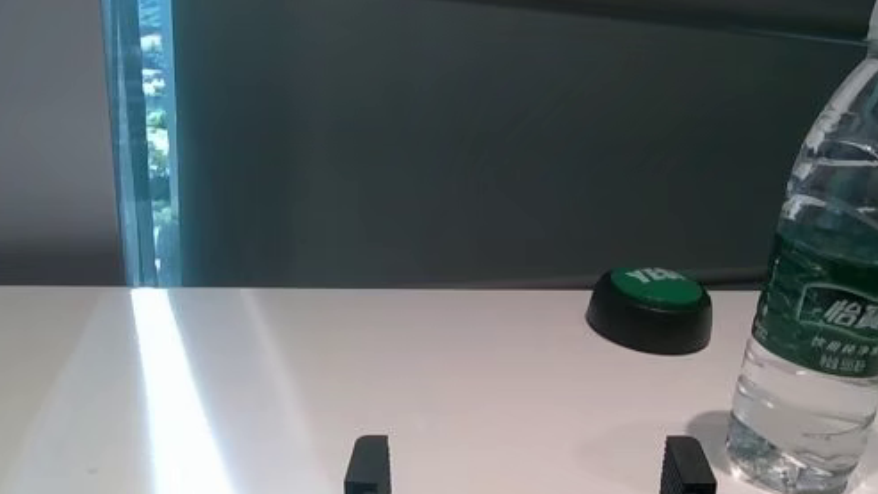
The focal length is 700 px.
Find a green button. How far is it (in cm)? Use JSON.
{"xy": [661, 286], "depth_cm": 48.3}
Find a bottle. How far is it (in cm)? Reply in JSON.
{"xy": [866, 188], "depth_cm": 28.4}
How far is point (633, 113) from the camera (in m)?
1.10
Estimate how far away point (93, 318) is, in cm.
43.4
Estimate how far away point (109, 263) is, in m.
0.53
